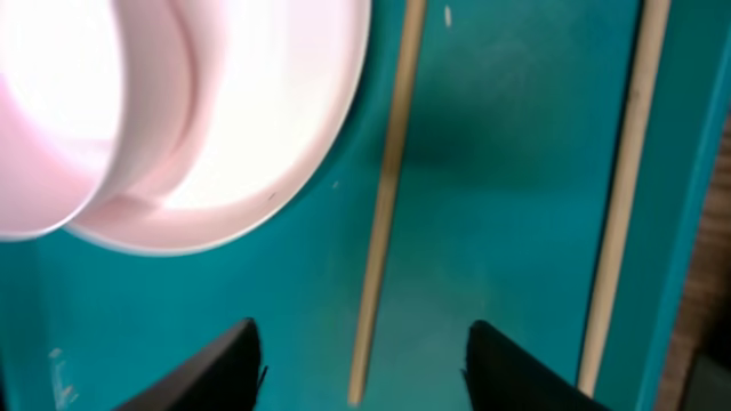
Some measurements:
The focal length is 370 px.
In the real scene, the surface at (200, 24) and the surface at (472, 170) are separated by 0.119 meters, point to point.
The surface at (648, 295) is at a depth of 0.129 meters.
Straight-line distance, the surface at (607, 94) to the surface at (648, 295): 0.072 meters.
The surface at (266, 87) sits 0.141 meters from the camera.
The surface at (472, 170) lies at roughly 0.141 meters from the camera.
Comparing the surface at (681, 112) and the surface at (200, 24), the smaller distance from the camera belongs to the surface at (681, 112).
